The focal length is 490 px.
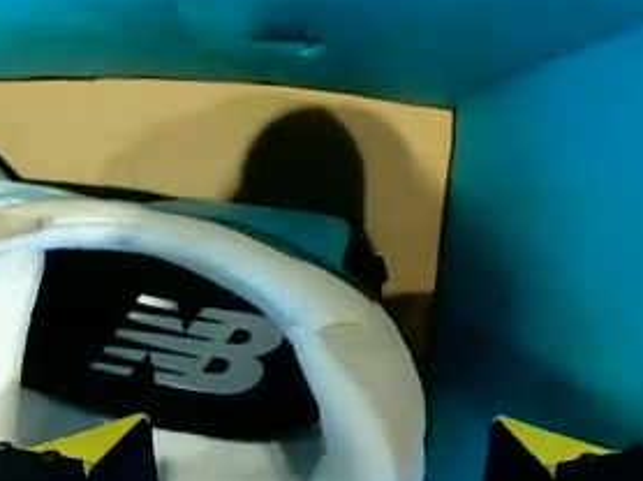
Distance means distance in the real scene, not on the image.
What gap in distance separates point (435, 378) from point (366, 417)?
5.08 inches

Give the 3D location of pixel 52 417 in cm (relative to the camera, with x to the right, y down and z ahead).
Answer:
(-8.5, 5.6, 13.0)

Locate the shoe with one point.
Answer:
(10,352)

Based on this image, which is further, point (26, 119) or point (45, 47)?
point (26, 119)

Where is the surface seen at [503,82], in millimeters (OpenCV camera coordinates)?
(60, -53, 148)

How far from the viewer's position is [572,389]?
0.106 metres

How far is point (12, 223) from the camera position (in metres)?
0.082

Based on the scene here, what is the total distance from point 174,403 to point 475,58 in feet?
0.456

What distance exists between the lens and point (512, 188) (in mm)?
144

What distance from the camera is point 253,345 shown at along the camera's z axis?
5.52 inches

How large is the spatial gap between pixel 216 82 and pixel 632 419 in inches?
6.80

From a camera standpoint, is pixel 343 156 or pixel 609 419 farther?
pixel 343 156

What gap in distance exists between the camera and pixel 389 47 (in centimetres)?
13.0

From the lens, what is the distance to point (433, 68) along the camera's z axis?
0.474 feet

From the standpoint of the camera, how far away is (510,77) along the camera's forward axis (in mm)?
142

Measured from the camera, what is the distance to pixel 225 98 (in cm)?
17.9

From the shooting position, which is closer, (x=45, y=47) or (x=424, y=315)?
(x=45, y=47)

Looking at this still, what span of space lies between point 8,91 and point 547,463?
219mm
